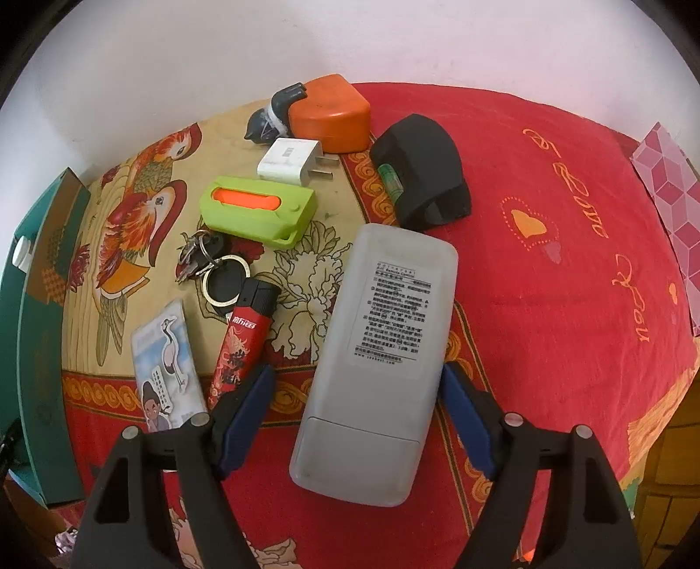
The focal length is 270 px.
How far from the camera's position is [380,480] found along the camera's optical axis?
8.6 centimetres

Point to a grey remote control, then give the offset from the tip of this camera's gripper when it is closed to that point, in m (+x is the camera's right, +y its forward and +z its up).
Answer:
(376,363), offset (0.008, -0.028, 0.009)

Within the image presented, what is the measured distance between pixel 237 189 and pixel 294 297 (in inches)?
2.92

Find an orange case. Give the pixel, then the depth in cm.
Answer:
[333, 115], 13.6 cm

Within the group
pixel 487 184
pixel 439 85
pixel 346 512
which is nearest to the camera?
pixel 346 512

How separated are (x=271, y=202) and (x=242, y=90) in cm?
16.1

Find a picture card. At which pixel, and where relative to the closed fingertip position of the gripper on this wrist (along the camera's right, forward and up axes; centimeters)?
[169,372], offset (-9.7, -1.9, -0.4)

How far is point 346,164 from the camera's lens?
0.536 feet

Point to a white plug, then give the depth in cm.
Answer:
[291,161], 14.2 cm

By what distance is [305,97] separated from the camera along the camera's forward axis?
0.141 metres

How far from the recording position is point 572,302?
129mm

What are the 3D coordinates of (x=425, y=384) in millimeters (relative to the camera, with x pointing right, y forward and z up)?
(28, 99, -36)

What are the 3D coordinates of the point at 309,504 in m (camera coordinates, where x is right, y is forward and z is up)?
(-0.021, 0.097, -0.100)

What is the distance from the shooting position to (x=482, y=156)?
16.7 cm

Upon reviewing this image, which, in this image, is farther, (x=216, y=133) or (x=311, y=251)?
(x=216, y=133)

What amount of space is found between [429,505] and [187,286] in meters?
0.177

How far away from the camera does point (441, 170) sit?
4.52 inches

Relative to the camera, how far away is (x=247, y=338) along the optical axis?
0.369ft

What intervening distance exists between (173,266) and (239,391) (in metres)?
0.106

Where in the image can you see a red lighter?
[243, 342]

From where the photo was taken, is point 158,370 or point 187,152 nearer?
point 158,370

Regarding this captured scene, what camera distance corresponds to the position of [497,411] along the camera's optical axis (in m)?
0.074
